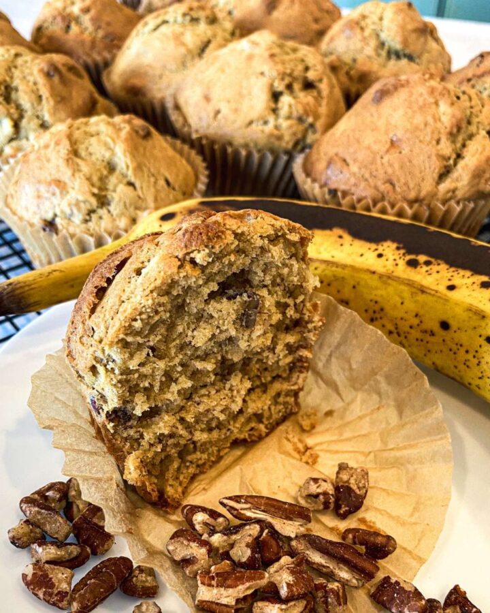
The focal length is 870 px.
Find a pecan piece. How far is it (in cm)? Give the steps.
Location: (269, 512)
Endpoints: (220, 500), (309, 522)
Apparent span = sqrt((309 - 220)**2 + (522 - 500)**2) = 92 px
Actual span ~ 2.3 cm
Distance from the camera = focal length * actual span / apparent span = 870 * 2.3 / 92 = 21.7 cm
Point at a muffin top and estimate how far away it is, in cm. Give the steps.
Location: (98, 176)
Endpoints: (9, 190), (186, 163)
Apparent span = sqrt((186 - 9)**2 + (190 - 163)**2) = 179 px
Actual span ~ 6.2 cm
Distance from the camera = focal length * actual span / apparent span = 870 * 6.2 / 179 = 30.1 cm
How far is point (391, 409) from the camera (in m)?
0.25
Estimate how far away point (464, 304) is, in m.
0.24
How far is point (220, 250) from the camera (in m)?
0.21
